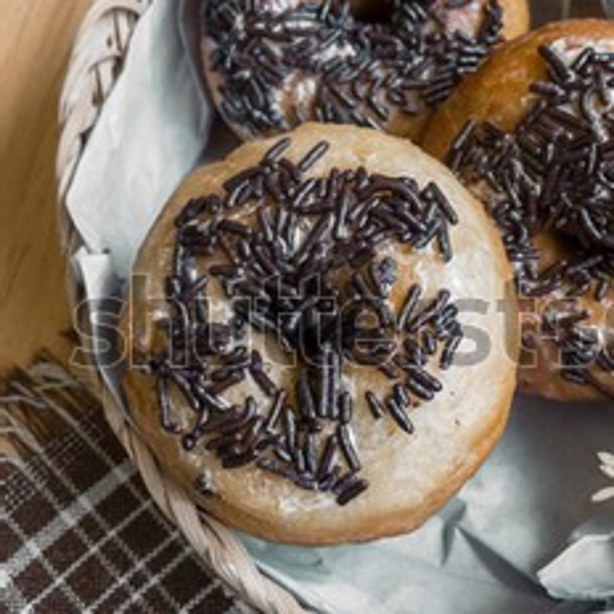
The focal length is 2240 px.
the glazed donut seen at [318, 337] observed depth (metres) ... 0.473
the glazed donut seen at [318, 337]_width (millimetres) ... 86
